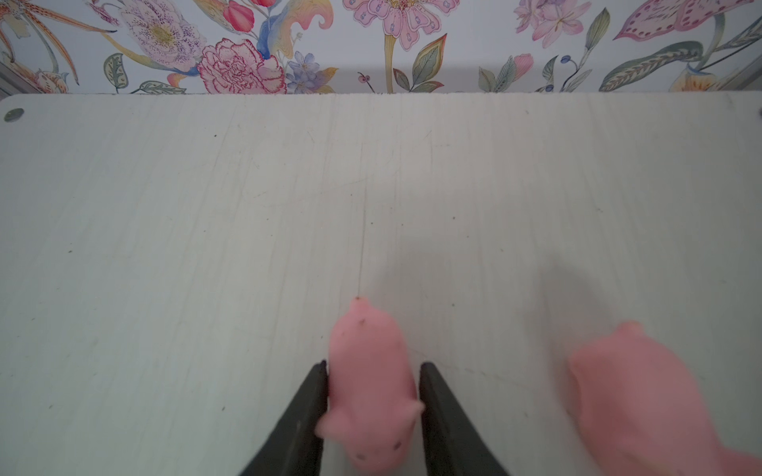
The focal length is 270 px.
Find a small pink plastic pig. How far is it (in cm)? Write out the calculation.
Position in the image: (377, 407)
Edge pixels: (328, 379), (416, 393)
Apparent span = √((416 - 328)² + (393 - 379)²) = 89 px
Actual span ≈ 2.8 cm
Distance = focal length × actual span / apparent span = 270 × 2.8 / 89 = 8.5 cm
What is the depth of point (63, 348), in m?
0.117
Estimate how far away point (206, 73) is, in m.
0.469
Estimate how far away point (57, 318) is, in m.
0.123
